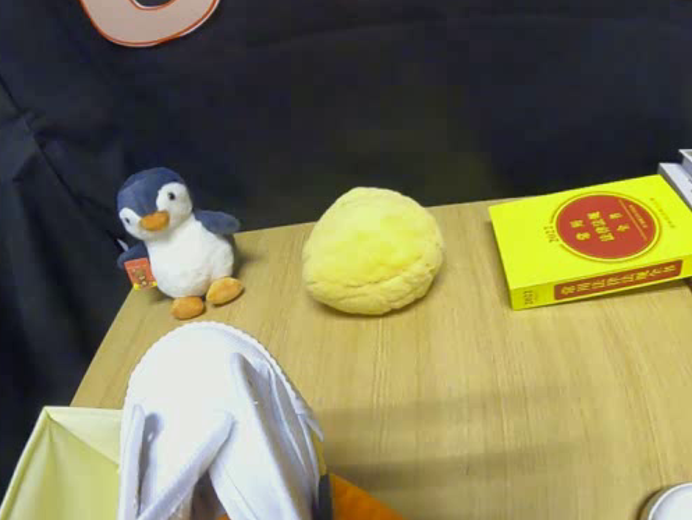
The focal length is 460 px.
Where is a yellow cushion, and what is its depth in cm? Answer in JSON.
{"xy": [375, 251], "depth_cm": 47.7}
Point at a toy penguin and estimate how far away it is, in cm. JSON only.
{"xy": [188, 248], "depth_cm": 59.1}
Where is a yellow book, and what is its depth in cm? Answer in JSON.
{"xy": [609, 237], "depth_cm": 44.4}
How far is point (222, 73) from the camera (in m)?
0.665
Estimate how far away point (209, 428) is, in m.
0.121
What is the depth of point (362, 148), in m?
0.718
